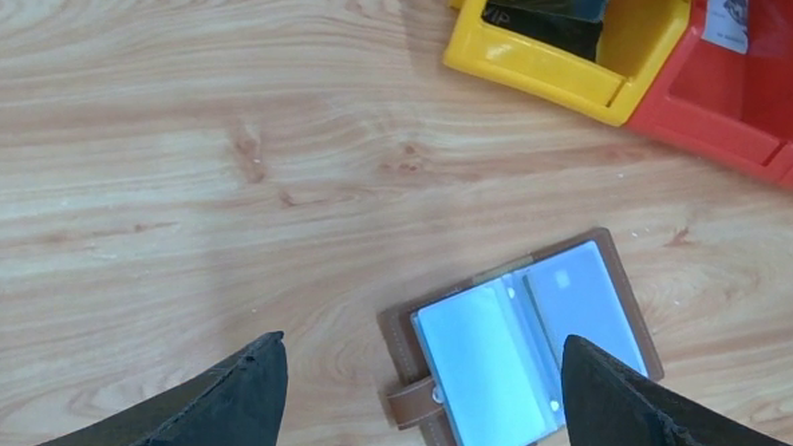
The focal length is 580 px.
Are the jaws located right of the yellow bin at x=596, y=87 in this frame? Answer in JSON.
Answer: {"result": false}
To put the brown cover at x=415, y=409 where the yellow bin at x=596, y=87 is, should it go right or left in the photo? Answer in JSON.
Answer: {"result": "right"}
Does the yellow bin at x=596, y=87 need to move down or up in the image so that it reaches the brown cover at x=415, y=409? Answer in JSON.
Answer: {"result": "down"}
